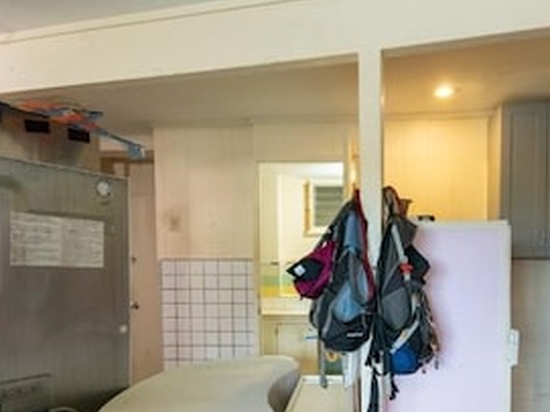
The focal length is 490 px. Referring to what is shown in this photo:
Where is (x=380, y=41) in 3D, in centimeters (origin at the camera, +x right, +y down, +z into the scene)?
(45, -62, 205)

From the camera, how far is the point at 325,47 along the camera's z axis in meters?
2.13

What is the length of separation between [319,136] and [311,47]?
1597 millimetres

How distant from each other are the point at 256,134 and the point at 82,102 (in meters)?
1.18

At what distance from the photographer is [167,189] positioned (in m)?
4.16

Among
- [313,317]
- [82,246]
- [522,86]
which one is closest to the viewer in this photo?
[313,317]

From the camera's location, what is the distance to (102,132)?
2.69 meters

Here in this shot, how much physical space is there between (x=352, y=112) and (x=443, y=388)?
2.19m

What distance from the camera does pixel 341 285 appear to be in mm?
1834

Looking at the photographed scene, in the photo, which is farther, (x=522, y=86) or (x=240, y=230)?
(x=240, y=230)

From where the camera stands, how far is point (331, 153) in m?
3.69

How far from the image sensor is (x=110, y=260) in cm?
238

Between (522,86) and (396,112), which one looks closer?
(522,86)

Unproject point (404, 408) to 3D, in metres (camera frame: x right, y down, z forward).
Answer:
(0.61, 0.94, 2.06)

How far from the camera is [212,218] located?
4024 mm

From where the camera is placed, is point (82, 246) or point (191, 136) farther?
point (191, 136)

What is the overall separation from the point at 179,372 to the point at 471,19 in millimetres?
2049

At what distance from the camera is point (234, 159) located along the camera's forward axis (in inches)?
159

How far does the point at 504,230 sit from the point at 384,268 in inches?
26.4

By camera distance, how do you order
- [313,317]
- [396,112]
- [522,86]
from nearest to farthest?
[313,317], [522,86], [396,112]

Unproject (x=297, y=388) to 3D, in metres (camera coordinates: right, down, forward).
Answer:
(0.13, 0.94, 2.36)

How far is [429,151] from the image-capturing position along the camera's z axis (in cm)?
364

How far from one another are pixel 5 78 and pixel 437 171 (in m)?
2.70
